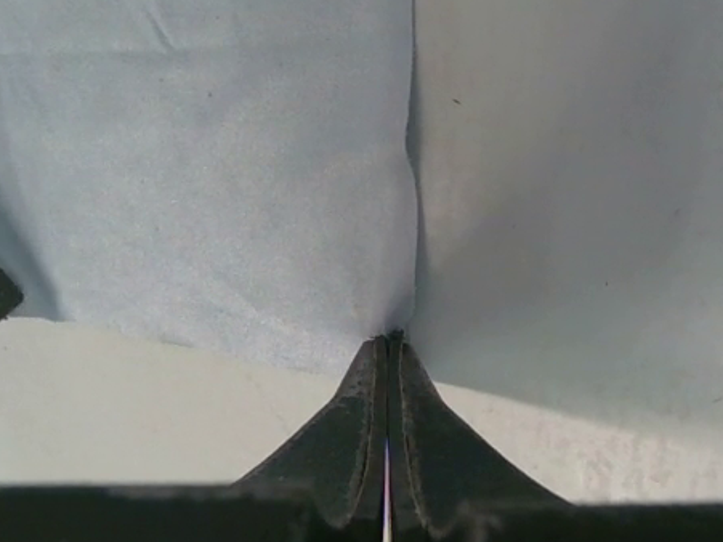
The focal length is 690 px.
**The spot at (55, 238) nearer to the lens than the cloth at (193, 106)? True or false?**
False

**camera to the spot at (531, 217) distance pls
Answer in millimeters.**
125 millimeters

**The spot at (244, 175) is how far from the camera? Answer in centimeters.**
15.0 centimeters

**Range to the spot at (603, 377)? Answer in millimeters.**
131 millimeters

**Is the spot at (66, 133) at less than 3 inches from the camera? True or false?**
False

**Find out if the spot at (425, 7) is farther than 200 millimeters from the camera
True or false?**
False

